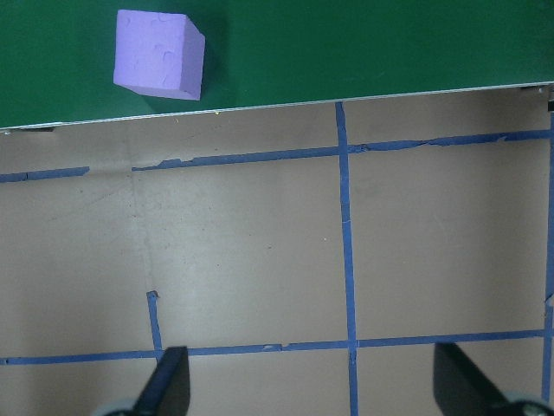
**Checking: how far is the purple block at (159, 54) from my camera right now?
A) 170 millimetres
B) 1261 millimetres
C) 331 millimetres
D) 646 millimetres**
C

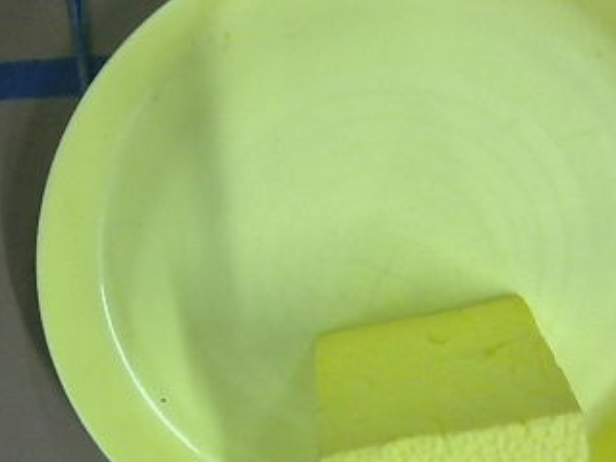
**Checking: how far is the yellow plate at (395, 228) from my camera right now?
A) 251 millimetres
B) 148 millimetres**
A

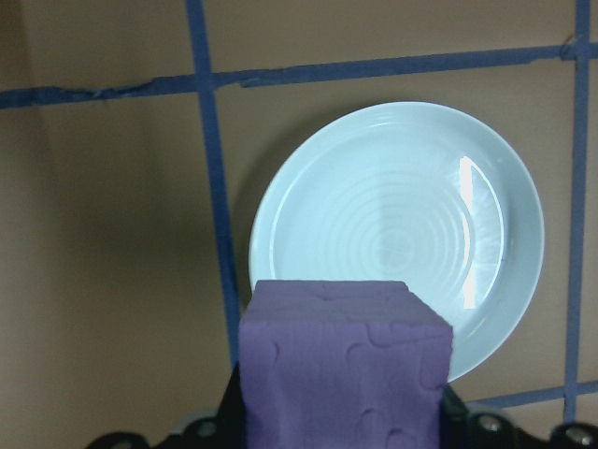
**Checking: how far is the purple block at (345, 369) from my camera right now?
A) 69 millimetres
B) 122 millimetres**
B

